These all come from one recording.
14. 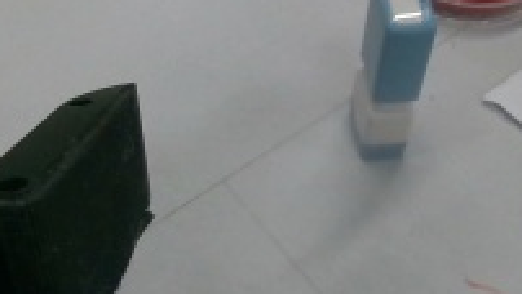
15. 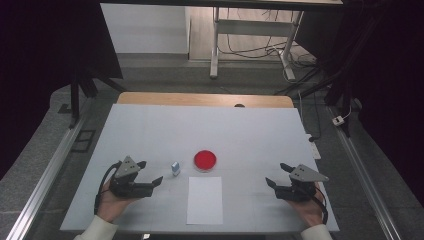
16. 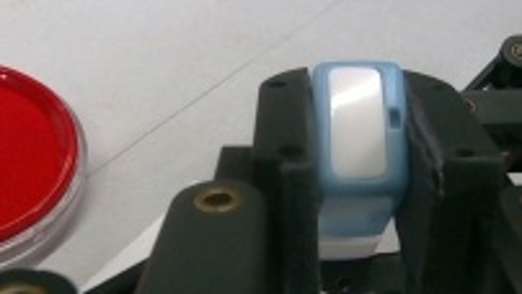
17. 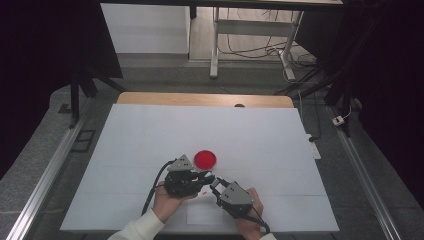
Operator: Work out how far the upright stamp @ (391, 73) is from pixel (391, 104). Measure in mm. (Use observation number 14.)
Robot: 14 mm.
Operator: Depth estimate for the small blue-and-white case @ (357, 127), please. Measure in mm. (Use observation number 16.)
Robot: 101 mm.
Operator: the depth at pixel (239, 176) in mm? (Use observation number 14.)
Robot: 191 mm.
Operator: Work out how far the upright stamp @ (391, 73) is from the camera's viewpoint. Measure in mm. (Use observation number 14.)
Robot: 159 mm.
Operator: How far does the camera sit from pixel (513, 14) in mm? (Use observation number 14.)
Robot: 229 mm.
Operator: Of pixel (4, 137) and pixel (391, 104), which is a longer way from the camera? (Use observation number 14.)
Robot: Pixel (4, 137).
